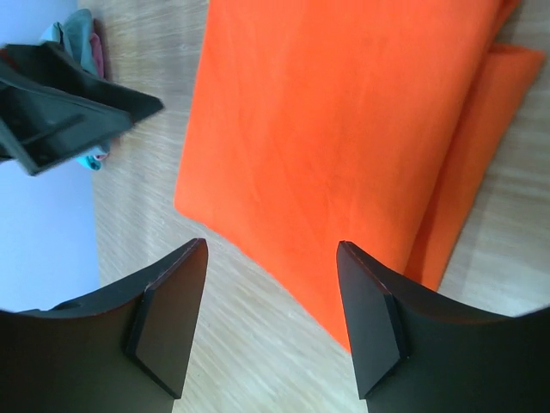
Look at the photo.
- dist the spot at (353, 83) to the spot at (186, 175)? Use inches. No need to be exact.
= 7
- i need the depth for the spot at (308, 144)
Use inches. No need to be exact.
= 9
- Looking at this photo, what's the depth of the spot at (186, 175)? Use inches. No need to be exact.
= 12
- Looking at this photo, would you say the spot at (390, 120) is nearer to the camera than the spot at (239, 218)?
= Yes
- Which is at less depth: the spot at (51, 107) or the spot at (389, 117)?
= spot at (389, 117)
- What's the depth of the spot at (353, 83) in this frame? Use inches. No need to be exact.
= 7
